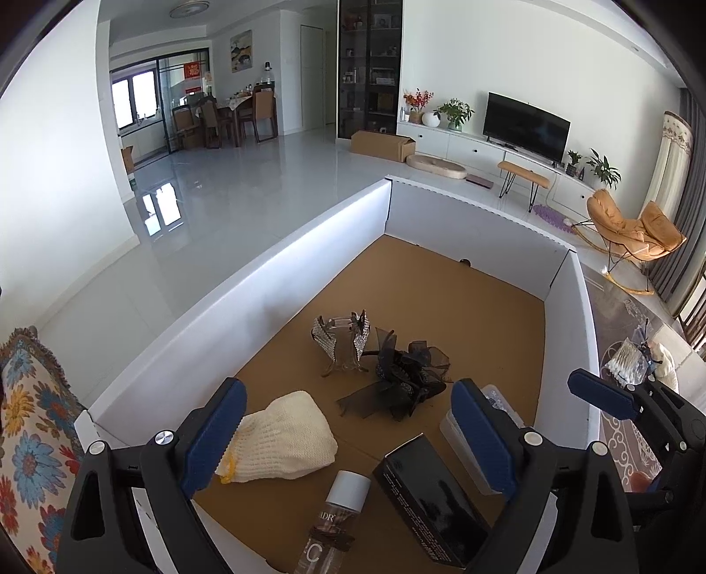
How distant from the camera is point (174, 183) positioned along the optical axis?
2416 mm

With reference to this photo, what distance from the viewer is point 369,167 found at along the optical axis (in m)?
2.333

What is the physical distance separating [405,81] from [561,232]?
86.19 inches

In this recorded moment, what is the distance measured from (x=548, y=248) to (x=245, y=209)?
1.917 m

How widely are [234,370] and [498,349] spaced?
28.9 cm

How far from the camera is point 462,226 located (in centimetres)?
35.3

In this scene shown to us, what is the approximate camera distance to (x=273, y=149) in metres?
3.000

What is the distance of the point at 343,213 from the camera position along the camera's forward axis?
0.305 metres

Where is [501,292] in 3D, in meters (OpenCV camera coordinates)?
(0.225, -0.021, 0.344)

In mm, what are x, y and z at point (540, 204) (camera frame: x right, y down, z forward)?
(1859, -972, 1962)

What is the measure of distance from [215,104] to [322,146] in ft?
6.855

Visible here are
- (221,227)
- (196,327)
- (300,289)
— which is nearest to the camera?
(196,327)

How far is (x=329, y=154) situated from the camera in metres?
2.662

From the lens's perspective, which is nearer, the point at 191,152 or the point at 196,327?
the point at 196,327

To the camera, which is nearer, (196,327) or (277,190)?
(196,327)

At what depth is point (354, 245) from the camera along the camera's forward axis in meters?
0.362

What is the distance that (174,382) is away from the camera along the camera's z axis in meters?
0.179

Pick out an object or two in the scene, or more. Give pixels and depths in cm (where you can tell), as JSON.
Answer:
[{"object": "tiled living-room floor", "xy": [221, 190], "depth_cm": 209.6}, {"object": "silver-capped clear bottle", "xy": [336, 517]}, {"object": "black lace hair bow", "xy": [406, 380]}, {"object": "cream knitted pouch", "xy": [287, 437], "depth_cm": 17.2}, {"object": "black carton", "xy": [433, 495], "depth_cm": 13.3}, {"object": "white-walled box", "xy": [265, 287], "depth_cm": 24.2}]
